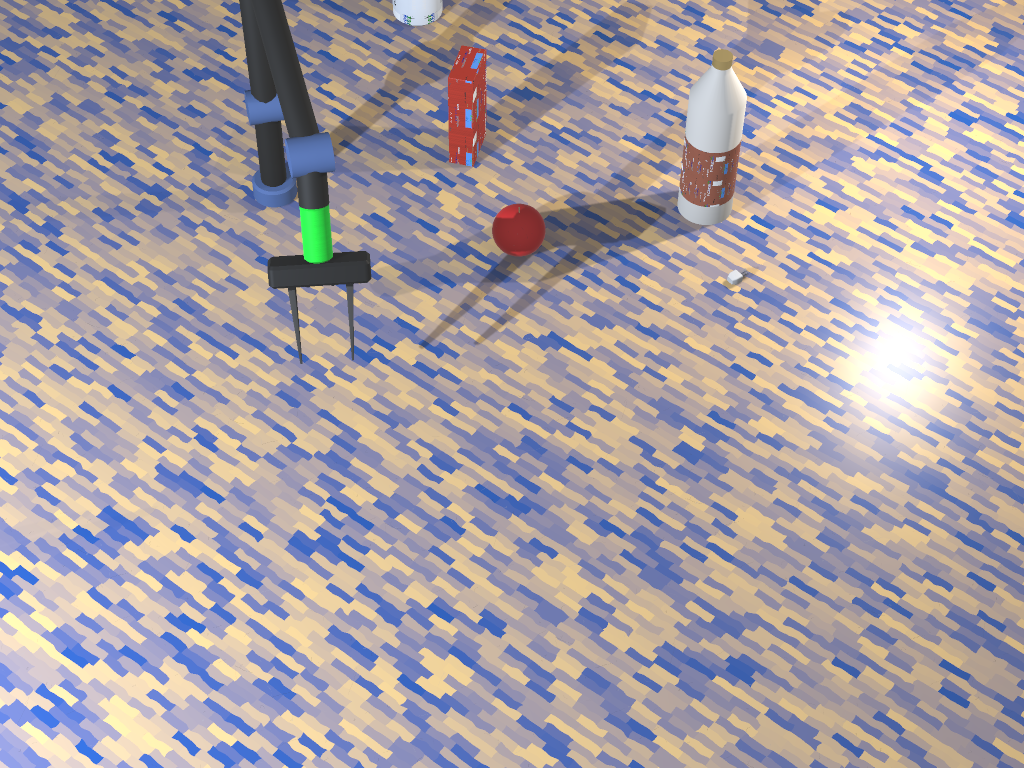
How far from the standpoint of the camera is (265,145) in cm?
305.1

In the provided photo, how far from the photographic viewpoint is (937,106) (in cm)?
331.9

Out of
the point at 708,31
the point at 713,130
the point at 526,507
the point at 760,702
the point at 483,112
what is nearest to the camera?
the point at 760,702

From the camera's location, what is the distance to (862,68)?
133.11 inches

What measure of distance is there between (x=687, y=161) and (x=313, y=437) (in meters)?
0.74

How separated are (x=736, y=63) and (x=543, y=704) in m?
1.33

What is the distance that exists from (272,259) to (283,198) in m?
0.45

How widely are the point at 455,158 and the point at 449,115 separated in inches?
3.60

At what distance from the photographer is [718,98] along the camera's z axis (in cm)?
293.9

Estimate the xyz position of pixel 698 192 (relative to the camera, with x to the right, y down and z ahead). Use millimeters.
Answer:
(294, -301, 3076)

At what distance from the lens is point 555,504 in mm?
2756

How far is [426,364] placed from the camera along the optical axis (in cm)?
292.4

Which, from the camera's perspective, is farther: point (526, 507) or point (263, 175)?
point (263, 175)

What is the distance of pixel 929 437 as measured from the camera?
2.84 meters

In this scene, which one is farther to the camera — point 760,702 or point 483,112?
point 483,112

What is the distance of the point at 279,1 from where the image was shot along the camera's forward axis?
2.72 m

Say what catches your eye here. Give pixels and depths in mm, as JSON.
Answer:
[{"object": "box", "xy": [467, 105], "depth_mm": 3108}]

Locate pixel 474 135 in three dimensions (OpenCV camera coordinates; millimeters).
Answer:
(-61, -402, 3163)
